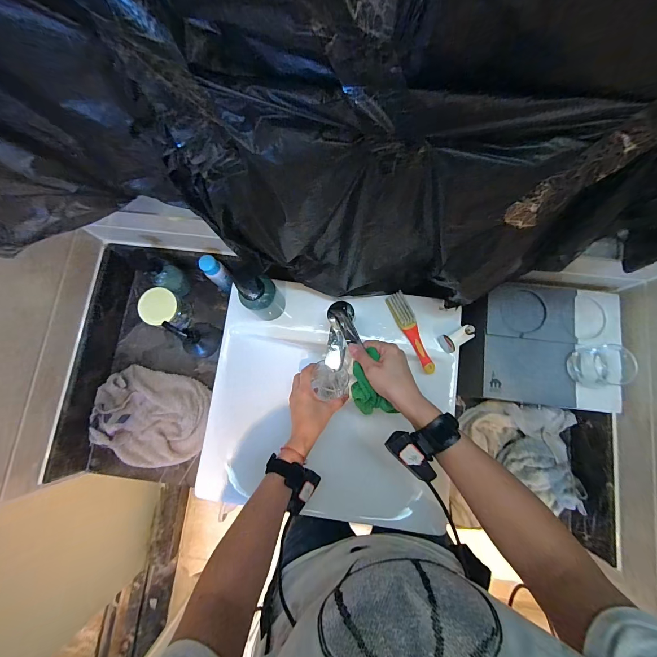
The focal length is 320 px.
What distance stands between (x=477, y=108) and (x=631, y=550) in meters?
0.768

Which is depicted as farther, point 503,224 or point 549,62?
point 503,224

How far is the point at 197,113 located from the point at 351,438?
1.992 ft

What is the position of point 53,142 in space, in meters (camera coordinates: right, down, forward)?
(-0.296, -0.200, 0.341)

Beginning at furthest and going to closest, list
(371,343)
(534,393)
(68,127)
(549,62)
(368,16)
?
1. (534,393)
2. (371,343)
3. (68,127)
4. (549,62)
5. (368,16)

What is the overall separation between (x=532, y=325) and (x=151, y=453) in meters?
0.858

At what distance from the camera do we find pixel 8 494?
569 mm

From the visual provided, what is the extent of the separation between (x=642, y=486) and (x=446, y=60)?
2.413 ft

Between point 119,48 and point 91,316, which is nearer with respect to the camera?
point 119,48

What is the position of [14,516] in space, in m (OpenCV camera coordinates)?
(-0.625, 0.375, 0.632)

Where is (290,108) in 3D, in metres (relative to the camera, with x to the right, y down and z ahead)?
(-0.030, -0.174, 0.251)

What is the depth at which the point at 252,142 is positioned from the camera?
274 millimetres

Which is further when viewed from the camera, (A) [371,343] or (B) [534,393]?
(B) [534,393]

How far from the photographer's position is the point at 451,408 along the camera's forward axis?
595 millimetres

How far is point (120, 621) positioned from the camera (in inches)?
50.65

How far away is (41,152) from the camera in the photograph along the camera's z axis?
34.4cm

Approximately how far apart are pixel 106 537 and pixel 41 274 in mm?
844

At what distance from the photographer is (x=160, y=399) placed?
2.350 ft

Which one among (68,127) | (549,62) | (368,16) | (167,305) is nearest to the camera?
(368,16)

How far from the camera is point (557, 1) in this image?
0.188m

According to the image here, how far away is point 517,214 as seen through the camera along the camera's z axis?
319 mm

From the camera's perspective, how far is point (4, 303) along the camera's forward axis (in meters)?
0.538

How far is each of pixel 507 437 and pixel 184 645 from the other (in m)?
0.663
